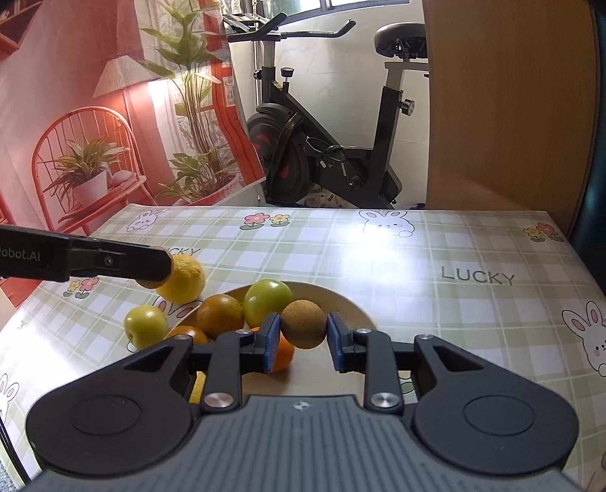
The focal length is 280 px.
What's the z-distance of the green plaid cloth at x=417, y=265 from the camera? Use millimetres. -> 295
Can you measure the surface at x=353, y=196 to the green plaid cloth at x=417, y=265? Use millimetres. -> 810
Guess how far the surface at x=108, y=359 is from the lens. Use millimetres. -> 237
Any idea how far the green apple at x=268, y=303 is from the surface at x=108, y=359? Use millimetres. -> 197
